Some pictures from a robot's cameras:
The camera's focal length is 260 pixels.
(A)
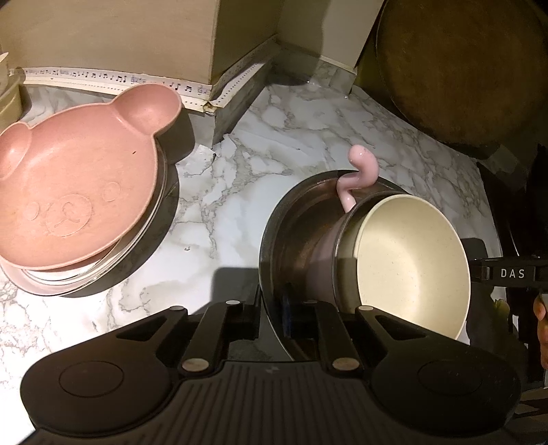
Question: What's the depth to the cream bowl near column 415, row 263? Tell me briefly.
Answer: 16.7 cm from the camera.

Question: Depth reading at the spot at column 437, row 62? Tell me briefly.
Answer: It's about 29.2 cm away.

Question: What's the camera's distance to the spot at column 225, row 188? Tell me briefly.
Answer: 25.4 cm.

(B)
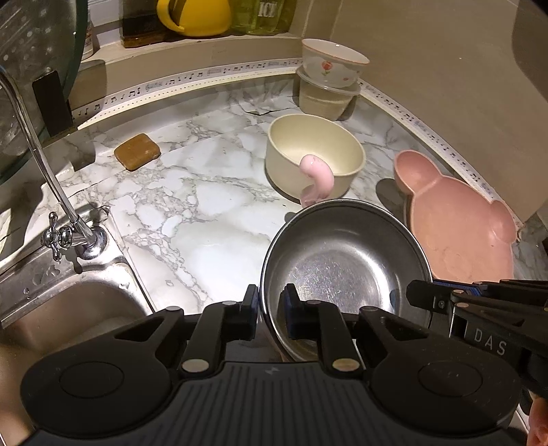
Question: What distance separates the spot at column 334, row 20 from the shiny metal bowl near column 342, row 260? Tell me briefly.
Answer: I'd say 45.2 cm.

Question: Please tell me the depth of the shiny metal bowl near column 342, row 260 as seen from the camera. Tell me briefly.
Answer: 19.2 cm, roughly.

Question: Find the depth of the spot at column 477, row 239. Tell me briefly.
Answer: Roughly 27.0 cm from the viewpoint.

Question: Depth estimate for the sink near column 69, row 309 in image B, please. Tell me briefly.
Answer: 19.9 cm from the camera.

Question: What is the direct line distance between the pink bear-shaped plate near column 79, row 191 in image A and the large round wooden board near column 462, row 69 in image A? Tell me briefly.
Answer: Looks like 56.3 cm.

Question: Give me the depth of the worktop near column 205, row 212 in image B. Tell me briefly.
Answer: Roughly 25.8 cm from the viewpoint.

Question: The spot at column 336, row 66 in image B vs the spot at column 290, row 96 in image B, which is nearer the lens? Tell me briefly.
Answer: I'd say the spot at column 336, row 66 in image B.

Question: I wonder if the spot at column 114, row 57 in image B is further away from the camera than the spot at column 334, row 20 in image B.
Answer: no

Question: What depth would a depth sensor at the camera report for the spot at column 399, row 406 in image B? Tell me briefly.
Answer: 4.1 cm, roughly.

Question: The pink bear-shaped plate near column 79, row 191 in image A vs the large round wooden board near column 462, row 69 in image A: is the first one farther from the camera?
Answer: no

